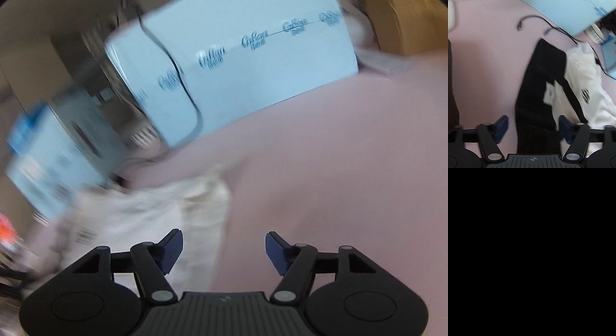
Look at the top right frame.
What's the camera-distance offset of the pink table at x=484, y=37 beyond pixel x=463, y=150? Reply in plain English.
How much farther the pink table at x=484, y=37 is than pixel x=463, y=150 from the camera: 15.6 cm.

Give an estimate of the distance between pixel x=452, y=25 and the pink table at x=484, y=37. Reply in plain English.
Measured point to point, pixel x=452, y=25 and the pink table at x=484, y=37 are 6.4 cm apart.

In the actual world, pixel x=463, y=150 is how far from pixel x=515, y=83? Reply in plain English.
Between pixel x=463, y=150 and pixel x=515, y=83, the distance is 16.1 cm.

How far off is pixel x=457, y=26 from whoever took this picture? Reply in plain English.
The camera is separated from pixel x=457, y=26 by 18.8 cm.

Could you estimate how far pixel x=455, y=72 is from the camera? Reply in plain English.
The depth of pixel x=455, y=72 is 16.5 cm.

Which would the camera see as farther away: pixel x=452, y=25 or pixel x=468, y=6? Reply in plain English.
Of pixel x=452, y=25 and pixel x=468, y=6, the one with the larger depth is pixel x=468, y=6.

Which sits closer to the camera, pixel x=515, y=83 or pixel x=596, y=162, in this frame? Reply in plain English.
Of the two, pixel x=515, y=83 and pixel x=596, y=162, the one nearest the camera is pixel x=596, y=162.

